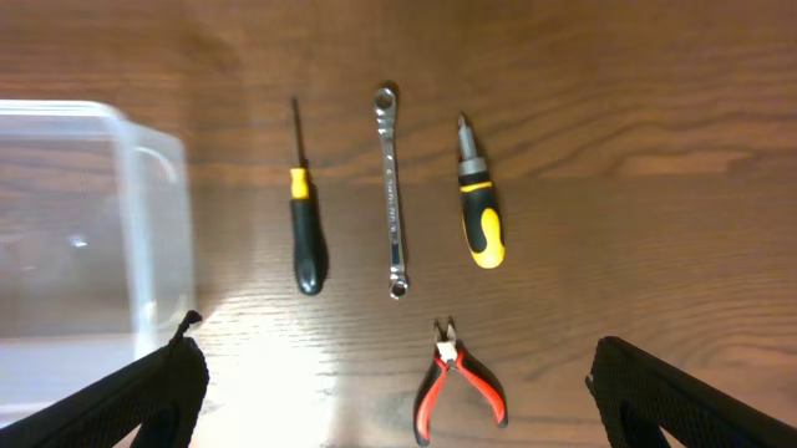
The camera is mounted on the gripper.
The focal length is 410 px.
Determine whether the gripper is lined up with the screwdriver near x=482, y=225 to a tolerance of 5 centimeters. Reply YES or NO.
NO.
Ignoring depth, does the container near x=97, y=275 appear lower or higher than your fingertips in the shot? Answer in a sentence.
In the shot, the container near x=97, y=275 appears higher than the fingertips.
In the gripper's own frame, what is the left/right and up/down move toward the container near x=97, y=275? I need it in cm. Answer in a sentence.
You'd move 23.8 centimeters to the left and 10.0 centimeters down.
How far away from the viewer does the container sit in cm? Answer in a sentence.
Its depth is about 31.8 centimeters.
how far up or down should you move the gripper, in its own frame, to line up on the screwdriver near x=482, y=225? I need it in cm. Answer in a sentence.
Go 5.8 centimeters down.
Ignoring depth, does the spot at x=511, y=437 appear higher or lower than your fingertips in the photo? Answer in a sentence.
In the photo, the spot at x=511, y=437 appears lower than the fingertips.
